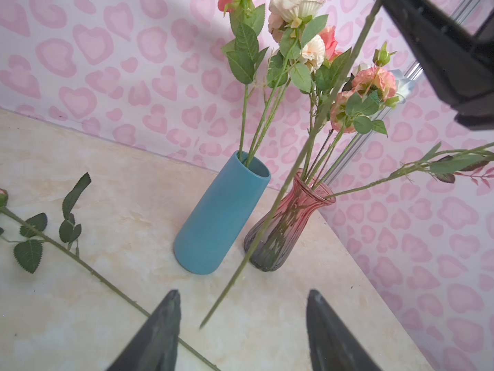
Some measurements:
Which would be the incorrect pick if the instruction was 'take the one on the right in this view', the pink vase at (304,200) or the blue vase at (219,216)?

the blue vase

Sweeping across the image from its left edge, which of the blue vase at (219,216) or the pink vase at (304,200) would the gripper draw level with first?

the blue vase

